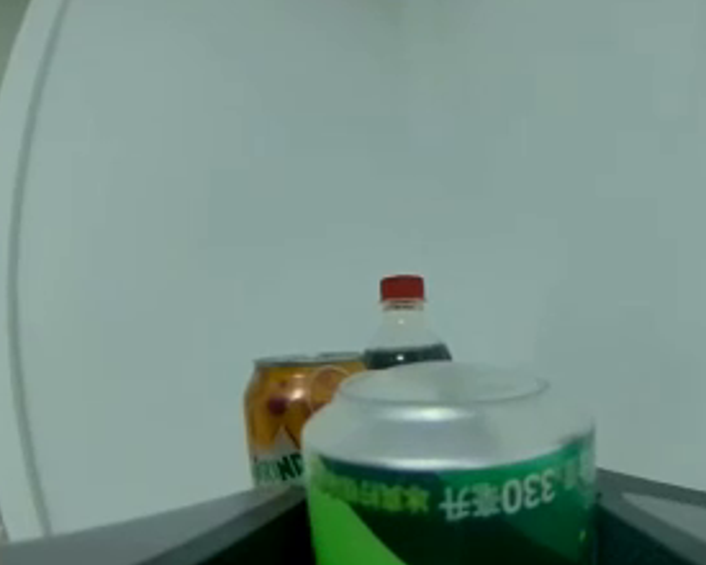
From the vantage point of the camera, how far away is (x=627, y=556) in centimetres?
4.9

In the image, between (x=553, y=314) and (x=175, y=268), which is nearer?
(x=553, y=314)

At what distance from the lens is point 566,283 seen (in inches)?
22.10

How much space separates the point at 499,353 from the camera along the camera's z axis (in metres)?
0.70

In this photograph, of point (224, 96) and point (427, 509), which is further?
point (224, 96)

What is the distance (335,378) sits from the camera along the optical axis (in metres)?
0.17

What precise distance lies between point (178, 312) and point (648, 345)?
0.86m

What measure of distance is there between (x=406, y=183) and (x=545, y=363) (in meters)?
0.58

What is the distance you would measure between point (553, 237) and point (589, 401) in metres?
0.28

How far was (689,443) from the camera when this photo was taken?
349 mm

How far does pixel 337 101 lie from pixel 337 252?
394 millimetres

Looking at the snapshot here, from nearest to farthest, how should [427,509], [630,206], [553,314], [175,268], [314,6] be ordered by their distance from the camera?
[427,509] < [630,206] < [553,314] < [175,268] < [314,6]

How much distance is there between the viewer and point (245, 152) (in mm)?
893

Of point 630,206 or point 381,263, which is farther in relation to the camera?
point 381,263

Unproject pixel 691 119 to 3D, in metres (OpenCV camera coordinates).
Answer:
(0.410, -0.220, 0.352)

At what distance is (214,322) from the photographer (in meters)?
0.83

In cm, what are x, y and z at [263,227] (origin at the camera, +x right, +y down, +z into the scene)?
(-20.0, -12.2, 88.0)

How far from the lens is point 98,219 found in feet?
2.64

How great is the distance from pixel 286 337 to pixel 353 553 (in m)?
0.82

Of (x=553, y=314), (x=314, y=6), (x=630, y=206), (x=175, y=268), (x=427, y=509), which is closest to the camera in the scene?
(x=427, y=509)

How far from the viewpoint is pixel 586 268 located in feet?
1.72

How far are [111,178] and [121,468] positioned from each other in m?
0.60

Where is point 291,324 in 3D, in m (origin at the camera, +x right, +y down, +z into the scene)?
(-0.136, 0.092, 0.864)
